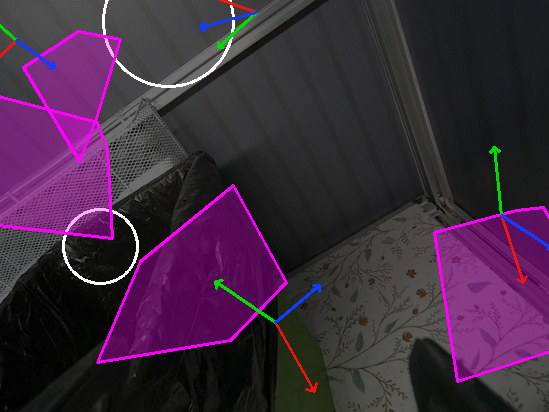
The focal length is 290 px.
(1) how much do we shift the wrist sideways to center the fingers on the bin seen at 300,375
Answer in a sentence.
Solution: It comes to 44 mm to the right.
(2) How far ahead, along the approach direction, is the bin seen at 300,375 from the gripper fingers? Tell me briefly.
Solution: Close to 177 mm.
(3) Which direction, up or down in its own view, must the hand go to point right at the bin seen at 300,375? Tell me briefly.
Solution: Down, as the camera sees it.
